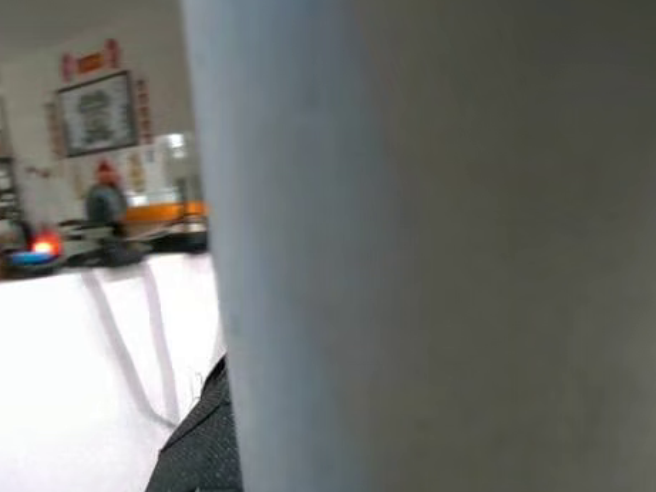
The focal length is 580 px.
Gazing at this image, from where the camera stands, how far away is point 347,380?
0.154ft

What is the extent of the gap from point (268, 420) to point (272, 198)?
22 millimetres

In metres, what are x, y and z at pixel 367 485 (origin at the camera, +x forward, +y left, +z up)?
(0.050, -0.004, -0.021)

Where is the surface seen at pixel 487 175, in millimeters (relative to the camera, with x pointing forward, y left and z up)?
(41, -12, 5)

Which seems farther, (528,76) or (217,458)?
(217,458)

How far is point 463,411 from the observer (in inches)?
1.80

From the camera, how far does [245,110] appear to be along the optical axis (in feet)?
0.14

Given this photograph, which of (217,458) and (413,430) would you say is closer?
(413,430)

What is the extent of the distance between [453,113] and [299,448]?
3.3cm

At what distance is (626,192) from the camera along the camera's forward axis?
0.132 feet

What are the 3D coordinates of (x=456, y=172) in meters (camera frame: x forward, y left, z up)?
(0.041, -0.009, 0.005)

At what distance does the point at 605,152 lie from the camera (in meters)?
0.04

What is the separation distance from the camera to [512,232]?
0.04 m

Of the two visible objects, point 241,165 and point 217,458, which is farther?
point 217,458

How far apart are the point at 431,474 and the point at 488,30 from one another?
0.118 ft

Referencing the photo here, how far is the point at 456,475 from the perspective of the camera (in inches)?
1.89

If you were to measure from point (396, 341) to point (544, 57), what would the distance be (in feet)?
0.08

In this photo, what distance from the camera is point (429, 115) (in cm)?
4.0

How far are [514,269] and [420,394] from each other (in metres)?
0.01

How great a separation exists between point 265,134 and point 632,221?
0.092 feet

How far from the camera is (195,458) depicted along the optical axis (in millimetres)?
73
